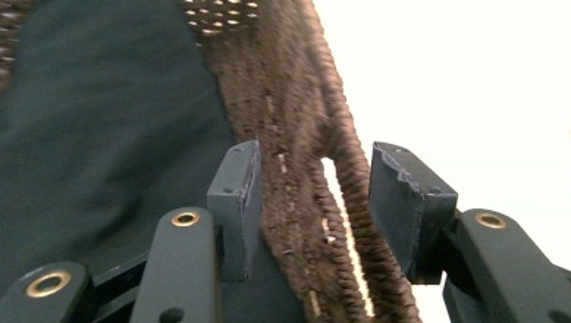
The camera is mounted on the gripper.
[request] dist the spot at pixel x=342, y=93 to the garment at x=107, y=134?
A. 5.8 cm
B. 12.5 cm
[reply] B.
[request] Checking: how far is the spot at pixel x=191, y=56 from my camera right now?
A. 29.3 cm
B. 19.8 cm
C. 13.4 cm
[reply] B.
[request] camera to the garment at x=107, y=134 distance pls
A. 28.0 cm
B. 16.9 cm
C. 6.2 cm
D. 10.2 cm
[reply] B.
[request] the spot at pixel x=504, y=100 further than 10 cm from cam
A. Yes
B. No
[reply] A.
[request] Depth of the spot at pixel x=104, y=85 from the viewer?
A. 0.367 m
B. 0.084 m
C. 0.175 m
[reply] C.
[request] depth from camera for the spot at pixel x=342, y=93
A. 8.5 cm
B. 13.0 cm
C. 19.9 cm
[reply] B.
